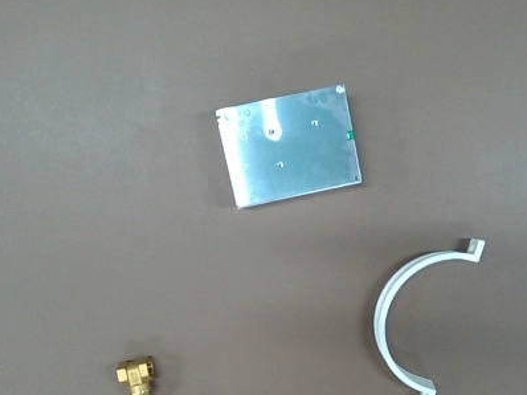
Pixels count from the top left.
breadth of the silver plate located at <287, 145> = 12.9 centimeters
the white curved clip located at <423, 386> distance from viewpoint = 58.1 centimeters
